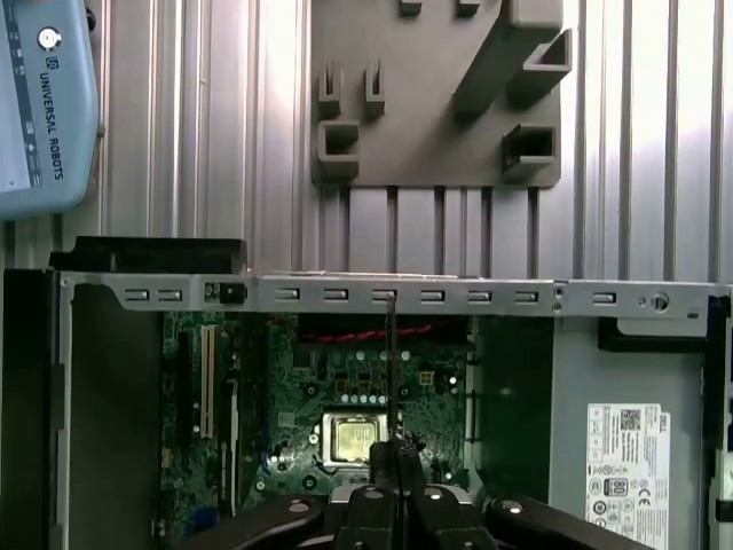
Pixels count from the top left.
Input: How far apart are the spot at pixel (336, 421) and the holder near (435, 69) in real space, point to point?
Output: roughly 11.7 in
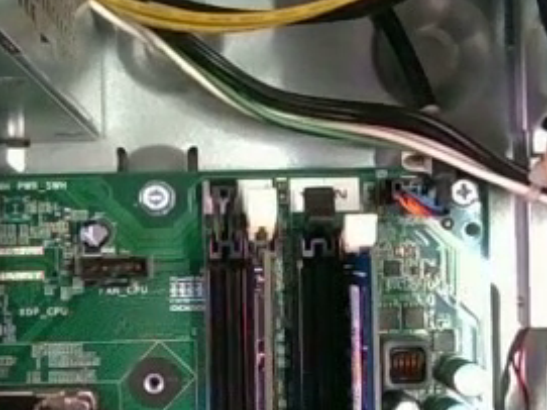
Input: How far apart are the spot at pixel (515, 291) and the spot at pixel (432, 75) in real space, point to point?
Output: roughly 2.3 in
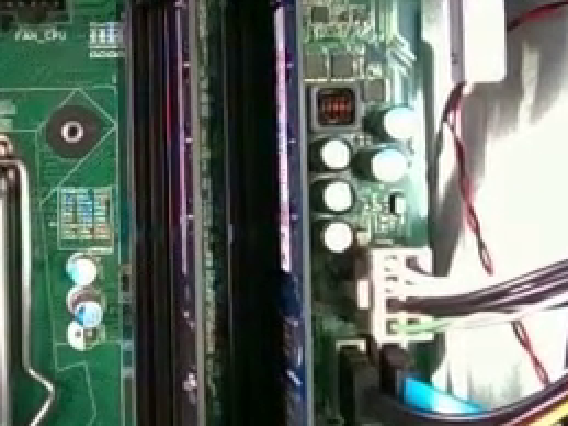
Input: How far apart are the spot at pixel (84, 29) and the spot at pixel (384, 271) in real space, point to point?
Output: roughly 3.3 in
